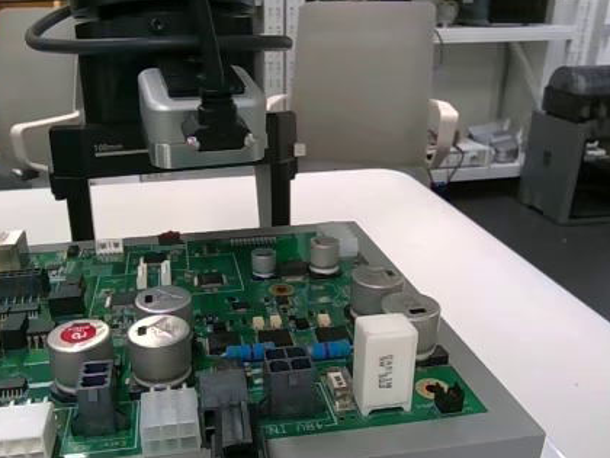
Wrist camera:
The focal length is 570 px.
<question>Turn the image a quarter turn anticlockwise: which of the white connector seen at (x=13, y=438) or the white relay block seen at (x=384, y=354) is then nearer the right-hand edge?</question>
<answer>the white connector</answer>
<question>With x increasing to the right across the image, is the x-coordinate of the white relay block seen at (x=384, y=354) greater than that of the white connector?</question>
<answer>yes</answer>
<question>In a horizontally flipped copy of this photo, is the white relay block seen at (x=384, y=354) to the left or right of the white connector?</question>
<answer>left</answer>
